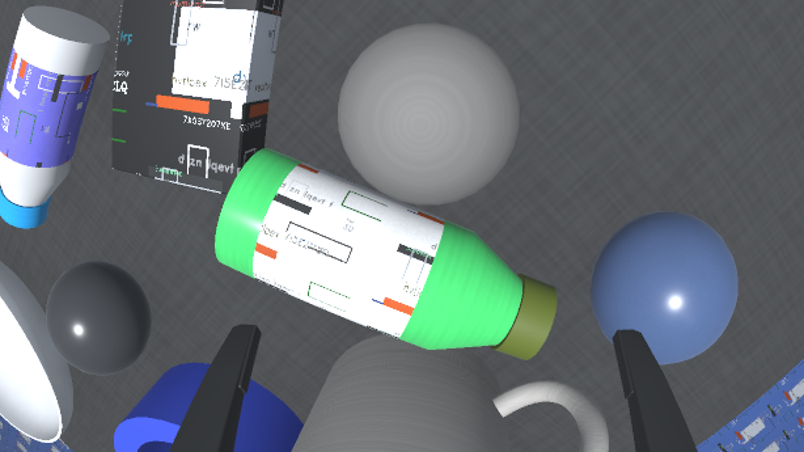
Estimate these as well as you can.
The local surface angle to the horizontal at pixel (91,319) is 48°.
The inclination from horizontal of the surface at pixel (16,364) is 28°.
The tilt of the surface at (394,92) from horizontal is 23°.
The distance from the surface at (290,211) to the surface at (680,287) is 12 cm.
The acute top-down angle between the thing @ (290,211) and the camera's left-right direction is 21°.
